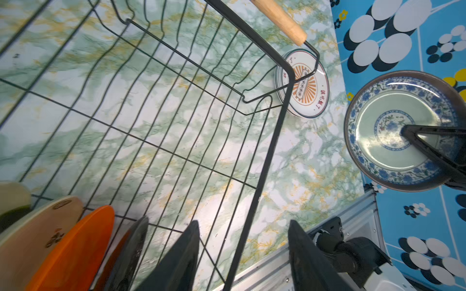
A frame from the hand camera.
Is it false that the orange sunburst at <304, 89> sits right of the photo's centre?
No
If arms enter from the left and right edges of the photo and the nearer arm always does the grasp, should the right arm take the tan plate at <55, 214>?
No
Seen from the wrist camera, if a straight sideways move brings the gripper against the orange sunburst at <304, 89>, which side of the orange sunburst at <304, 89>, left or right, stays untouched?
Right
